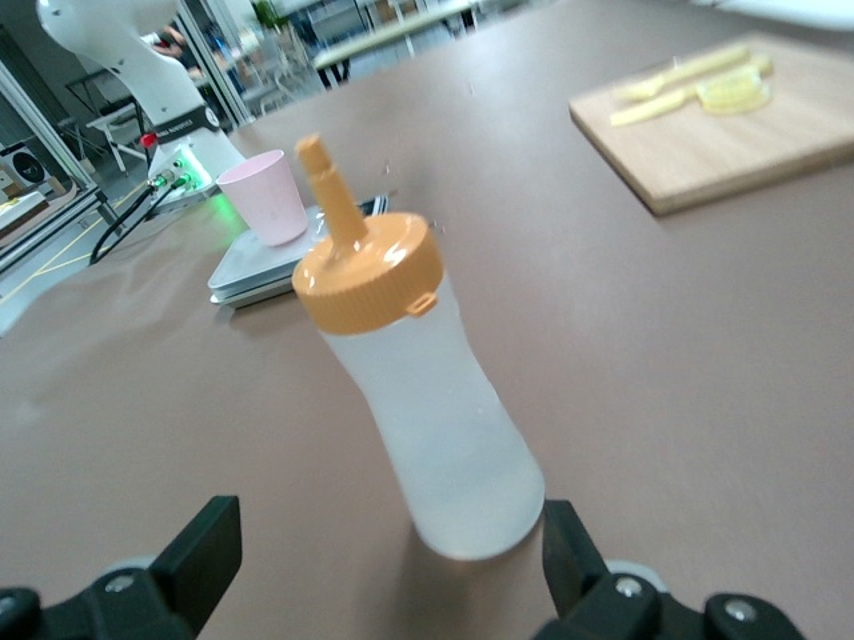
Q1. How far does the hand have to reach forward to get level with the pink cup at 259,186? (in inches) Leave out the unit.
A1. 14.6

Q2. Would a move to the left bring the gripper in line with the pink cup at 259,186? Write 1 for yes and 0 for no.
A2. 1

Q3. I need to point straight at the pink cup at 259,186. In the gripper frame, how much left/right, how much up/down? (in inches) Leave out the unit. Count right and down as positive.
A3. (-6.1, -6.1)

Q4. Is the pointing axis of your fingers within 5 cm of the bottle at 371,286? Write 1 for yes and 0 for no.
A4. 0

